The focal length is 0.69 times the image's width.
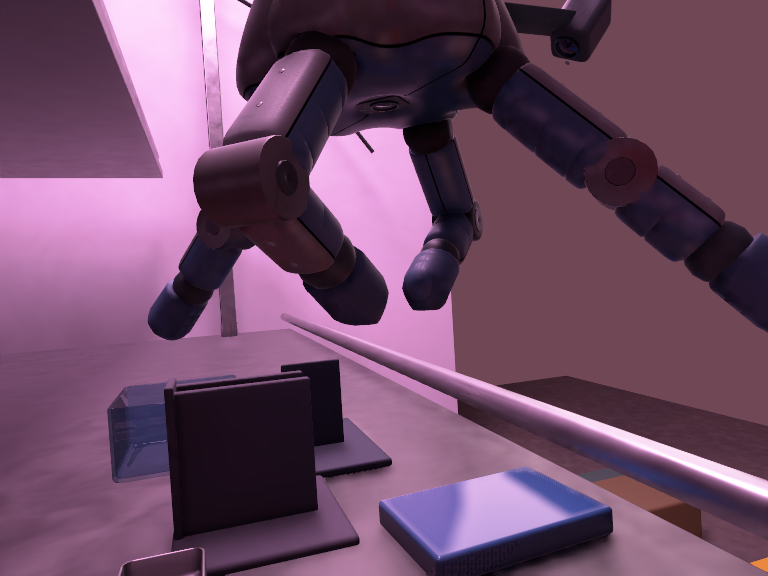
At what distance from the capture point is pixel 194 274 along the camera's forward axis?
24.5 cm

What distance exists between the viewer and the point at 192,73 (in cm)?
214.4

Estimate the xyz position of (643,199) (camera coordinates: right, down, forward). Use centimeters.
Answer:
(7.8, -2.7, 16.1)

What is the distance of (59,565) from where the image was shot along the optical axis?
0.351 meters

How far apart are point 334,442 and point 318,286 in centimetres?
41.2

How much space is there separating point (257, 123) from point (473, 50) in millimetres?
76

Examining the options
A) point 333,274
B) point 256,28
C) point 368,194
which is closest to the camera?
point 333,274

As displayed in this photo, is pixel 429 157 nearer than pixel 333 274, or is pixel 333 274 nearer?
pixel 333 274

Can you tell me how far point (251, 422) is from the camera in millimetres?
382

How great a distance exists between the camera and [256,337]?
5.649ft

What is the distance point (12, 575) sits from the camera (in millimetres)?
342

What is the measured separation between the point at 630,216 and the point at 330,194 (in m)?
2.214

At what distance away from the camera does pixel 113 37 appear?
3.056 ft

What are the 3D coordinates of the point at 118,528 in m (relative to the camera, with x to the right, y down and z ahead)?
(-0.199, 0.180, 0.400)

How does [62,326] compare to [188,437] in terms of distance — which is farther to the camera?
[62,326]

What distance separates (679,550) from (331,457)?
288mm

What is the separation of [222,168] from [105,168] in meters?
1.743

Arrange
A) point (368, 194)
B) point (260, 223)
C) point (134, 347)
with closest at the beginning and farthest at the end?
1. point (260, 223)
2. point (134, 347)
3. point (368, 194)

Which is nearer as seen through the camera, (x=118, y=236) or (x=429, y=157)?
(x=429, y=157)

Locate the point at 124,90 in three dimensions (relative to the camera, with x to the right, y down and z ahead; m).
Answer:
(-0.487, -0.371, 1.005)

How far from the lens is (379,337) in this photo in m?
2.398

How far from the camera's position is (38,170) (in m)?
1.607

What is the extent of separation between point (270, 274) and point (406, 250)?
62.0 cm
